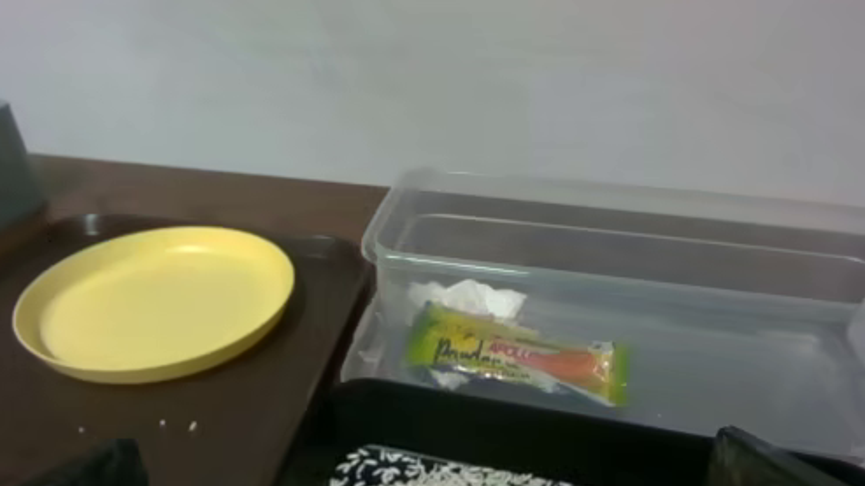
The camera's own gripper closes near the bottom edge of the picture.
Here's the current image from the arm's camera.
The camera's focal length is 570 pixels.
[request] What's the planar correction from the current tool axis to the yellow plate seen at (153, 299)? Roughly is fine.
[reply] 195 millimeters to the left, then 119 millimeters down.
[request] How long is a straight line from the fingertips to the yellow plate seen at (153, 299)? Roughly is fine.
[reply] Approximately 378 millimeters.
